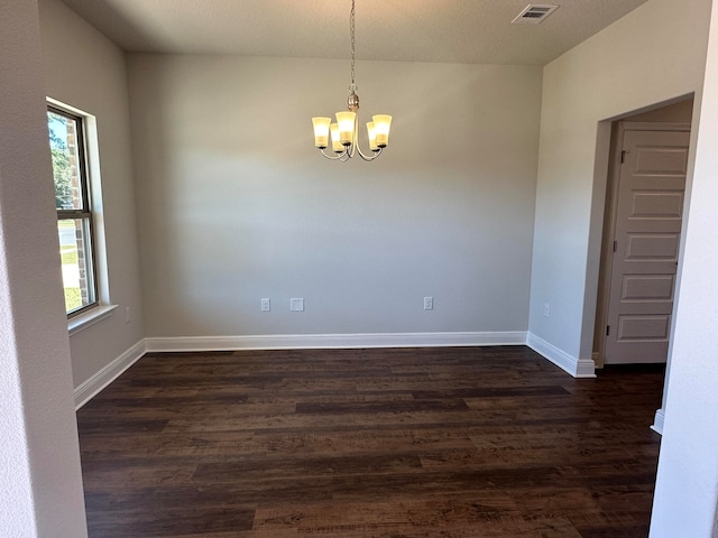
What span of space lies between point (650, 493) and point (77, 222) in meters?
4.09

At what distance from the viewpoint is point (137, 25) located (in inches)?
120

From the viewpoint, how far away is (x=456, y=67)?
3.83 meters

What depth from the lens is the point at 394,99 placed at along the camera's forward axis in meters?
3.83

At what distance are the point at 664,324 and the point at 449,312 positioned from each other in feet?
6.32

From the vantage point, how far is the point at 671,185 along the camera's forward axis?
3473 millimetres

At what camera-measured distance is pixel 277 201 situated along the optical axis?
3.88 metres

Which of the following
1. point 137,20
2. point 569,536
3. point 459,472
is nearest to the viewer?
point 569,536

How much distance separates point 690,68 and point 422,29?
1757mm

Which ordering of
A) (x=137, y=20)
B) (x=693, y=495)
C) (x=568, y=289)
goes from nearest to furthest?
(x=693, y=495), (x=137, y=20), (x=568, y=289)

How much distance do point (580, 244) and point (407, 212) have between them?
155cm

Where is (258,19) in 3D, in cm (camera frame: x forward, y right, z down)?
(293, -73, -182)

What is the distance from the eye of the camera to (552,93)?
3773 mm

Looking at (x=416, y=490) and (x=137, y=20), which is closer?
(x=416, y=490)

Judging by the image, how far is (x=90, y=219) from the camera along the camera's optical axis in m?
3.21

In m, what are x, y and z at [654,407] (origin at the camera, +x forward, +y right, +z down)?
(2.97, 2.18, 1.02)

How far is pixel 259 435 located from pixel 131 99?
3168 millimetres

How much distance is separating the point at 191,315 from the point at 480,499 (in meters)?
3.09

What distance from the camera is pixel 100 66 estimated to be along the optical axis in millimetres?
3195

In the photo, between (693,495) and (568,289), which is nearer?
(693,495)

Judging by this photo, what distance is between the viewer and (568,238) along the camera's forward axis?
3576 millimetres

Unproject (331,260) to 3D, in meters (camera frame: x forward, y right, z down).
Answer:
(4.01, -0.27, -0.08)

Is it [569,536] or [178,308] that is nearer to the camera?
[569,536]
